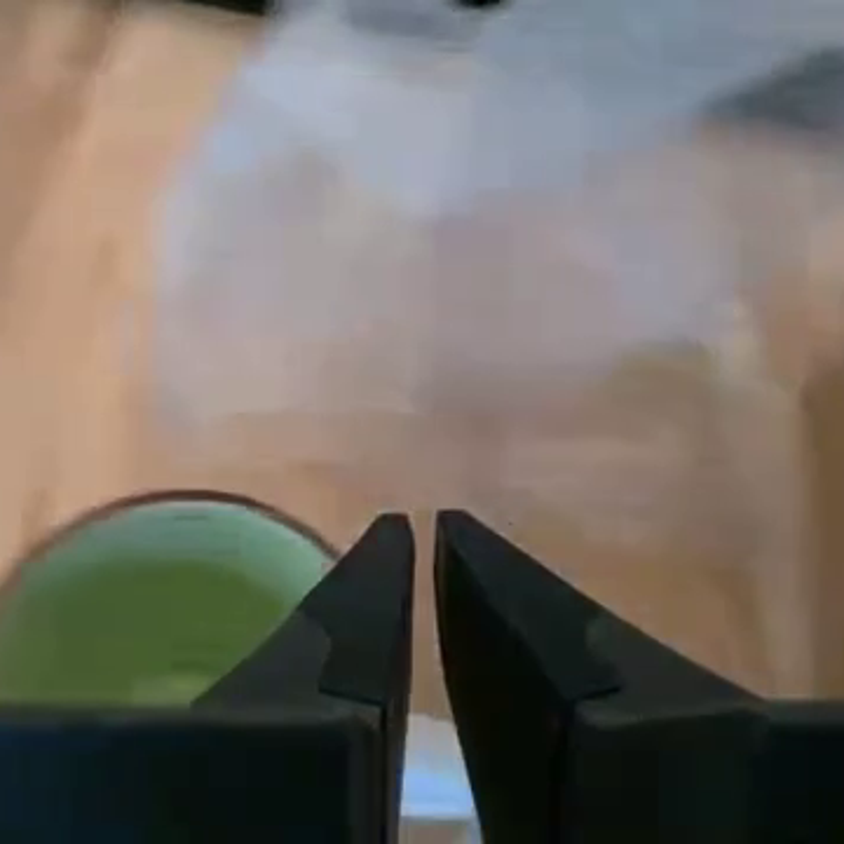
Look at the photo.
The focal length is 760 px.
in gripper-cam coordinates, is the green mug @ (137, 613) an up move or a down move?
Answer:
It's down.
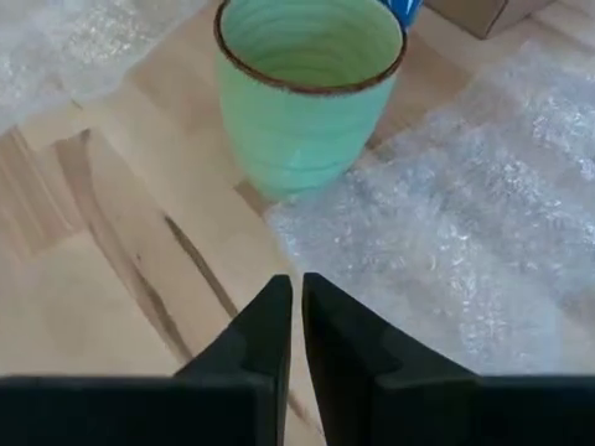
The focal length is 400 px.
in gripper-cam coordinates, is the green mug @ (310, 92) an up move or a down move?
Answer:
It's up.
